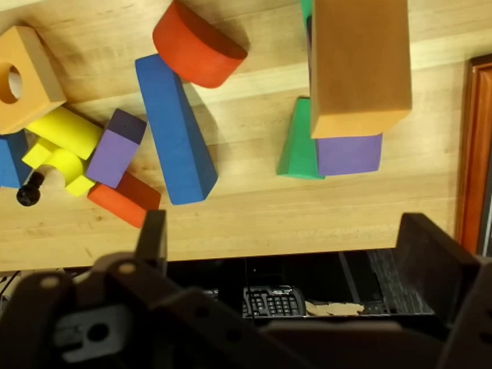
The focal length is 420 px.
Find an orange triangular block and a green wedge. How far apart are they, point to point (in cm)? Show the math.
Orange triangular block: at (360, 58), depth ~ 17.8 cm
Green wedge: at (300, 144), depth ~ 40.1 cm
Gap in the image plane ~ 3.1 cm
Depth gap = 40.1 - 17.8 = 22.3 cm
Distance = sqrt(gap in the image plane**2 + depth gap**2) = sqrt(3.1**2 + 22.3**2) = 22.5 cm
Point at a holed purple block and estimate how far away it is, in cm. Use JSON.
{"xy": [349, 155], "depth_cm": 25.6}
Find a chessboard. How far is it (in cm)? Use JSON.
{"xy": [477, 162], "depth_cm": 41.7}
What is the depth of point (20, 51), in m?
0.37
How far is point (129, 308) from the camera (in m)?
0.10
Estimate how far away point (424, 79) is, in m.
0.38
